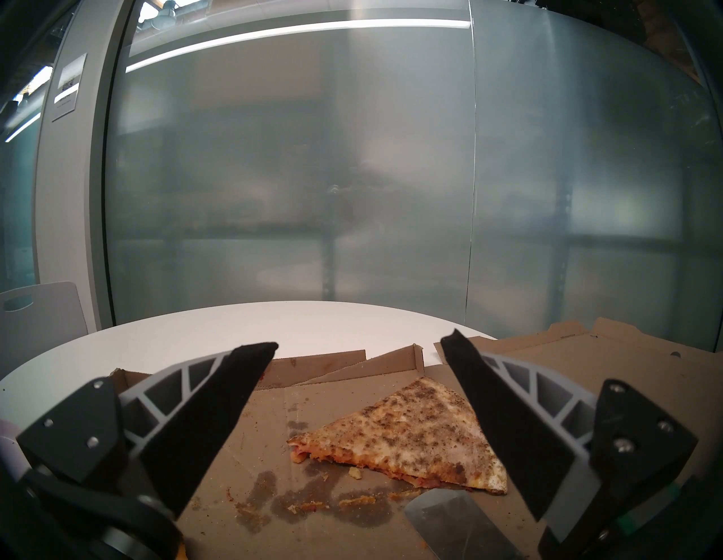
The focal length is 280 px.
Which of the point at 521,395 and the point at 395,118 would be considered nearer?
the point at 521,395

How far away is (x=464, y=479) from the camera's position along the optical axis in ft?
0.674

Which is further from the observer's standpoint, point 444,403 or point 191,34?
point 191,34

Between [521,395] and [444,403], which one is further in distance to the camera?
[444,403]

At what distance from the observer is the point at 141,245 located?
0.938m

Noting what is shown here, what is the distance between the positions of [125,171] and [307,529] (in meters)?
1.241

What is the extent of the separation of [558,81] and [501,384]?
3.434 ft

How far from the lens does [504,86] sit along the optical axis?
0.721 meters

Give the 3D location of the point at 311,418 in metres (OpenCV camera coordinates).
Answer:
(-0.053, 0.165, 0.304)

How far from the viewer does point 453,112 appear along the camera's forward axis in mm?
755

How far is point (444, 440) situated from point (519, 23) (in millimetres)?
1119

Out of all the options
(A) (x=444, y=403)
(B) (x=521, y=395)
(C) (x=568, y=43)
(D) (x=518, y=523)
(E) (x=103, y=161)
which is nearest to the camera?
(B) (x=521, y=395)

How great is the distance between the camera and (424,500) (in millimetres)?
197

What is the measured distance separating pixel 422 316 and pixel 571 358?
13.55 inches

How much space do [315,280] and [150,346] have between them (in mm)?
505

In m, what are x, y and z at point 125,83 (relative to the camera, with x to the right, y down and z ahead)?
(-0.903, -0.744, 0.834)

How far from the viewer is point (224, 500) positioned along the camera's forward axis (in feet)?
0.624

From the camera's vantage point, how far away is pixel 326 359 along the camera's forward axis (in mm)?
388

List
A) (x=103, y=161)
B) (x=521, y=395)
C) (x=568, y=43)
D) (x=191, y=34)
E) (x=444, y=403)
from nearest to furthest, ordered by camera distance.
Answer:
(x=521, y=395) < (x=444, y=403) < (x=568, y=43) < (x=191, y=34) < (x=103, y=161)

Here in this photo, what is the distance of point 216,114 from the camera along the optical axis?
32.65 inches

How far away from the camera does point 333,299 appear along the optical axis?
0.893 meters

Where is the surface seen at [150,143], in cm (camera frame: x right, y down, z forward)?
(-74.1, -46.8, 86.6)

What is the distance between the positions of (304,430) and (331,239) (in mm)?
641
